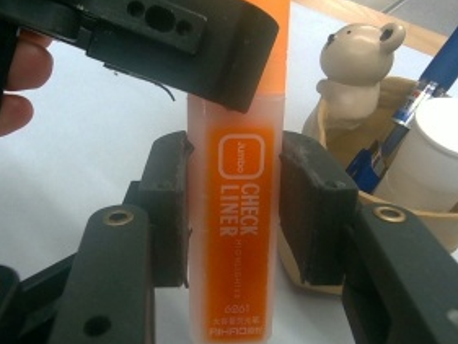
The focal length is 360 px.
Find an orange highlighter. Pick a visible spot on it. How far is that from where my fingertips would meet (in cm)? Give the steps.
Where the fingertips would meet: pixel (236, 185), depth: about 11.2 cm
Orange highlighter: pixel (233, 137), depth: about 8.6 cm
Ahead = object depth - fingertip depth = 8.6 - 11.2 = -2.6 cm
Right of the fingertips: about -0.3 cm
Down from the fingertips: about -1.3 cm
Total distance = sqrt(ahead^2 + right^2 + down^2) = sqrt((-2.6)^2 + (-0.3)^2 + (-1.3)^2) = 2.9 cm
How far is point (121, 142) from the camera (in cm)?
22.9
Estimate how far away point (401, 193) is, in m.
0.118
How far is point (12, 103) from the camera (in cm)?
11.1
